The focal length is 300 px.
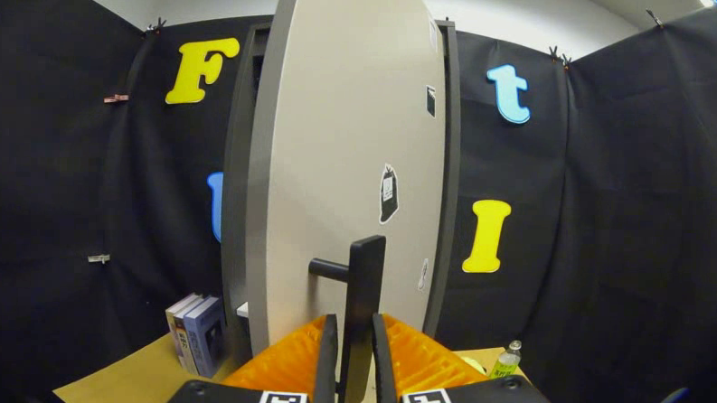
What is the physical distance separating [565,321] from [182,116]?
1.78m

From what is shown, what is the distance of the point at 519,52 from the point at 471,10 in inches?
11.99

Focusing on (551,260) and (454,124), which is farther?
(551,260)

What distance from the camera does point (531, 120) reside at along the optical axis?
0.99 meters

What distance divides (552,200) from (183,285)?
1.47m

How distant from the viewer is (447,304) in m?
1.05

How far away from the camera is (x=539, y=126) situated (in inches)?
38.87

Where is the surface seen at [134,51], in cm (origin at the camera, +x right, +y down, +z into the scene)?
(-104.2, -78.2, 89.9)

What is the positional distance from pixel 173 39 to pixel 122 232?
976 millimetres

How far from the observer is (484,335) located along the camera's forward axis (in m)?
1.06

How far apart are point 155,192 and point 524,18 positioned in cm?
179.4

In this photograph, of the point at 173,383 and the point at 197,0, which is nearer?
the point at 173,383

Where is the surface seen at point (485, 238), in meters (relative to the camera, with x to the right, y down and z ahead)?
(0.472, 0.159, 1.023)

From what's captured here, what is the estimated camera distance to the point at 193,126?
3.089ft

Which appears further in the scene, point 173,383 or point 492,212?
point 492,212

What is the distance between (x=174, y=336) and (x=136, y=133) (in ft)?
2.82

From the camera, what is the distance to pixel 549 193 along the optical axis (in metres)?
1.01

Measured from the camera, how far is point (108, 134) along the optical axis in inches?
34.07

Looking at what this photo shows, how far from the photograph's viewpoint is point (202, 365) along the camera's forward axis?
0.60 m

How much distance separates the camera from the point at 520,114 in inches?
38.78

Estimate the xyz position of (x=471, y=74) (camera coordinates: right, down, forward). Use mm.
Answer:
(435, -552, 979)
